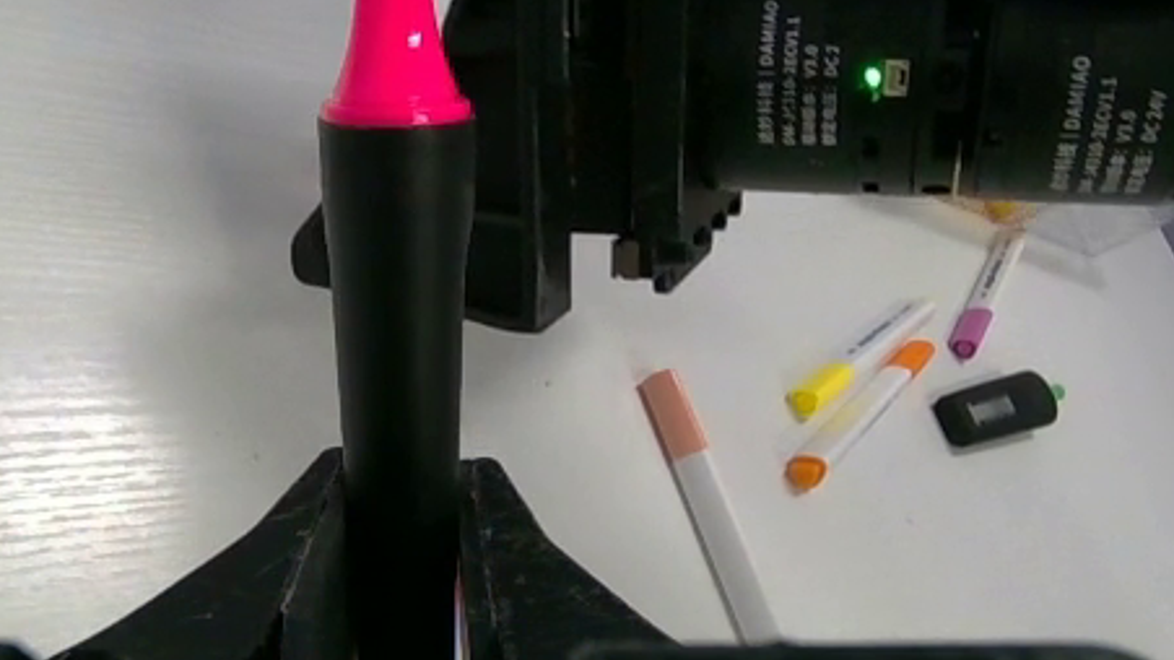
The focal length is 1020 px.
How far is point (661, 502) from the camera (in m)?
0.333
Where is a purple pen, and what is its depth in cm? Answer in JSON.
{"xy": [985, 292], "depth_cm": 49.7}
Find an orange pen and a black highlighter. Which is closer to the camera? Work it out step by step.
Orange pen: at (861, 427), depth: about 39.4 cm
Black highlighter: at (406, 323), depth: about 10.9 cm
Compare the depths: 10.9 < 39.4
Answer: black highlighter
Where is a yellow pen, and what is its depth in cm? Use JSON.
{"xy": [855, 357], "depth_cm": 41.2}
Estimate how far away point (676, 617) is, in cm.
31.6
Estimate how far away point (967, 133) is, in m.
0.199
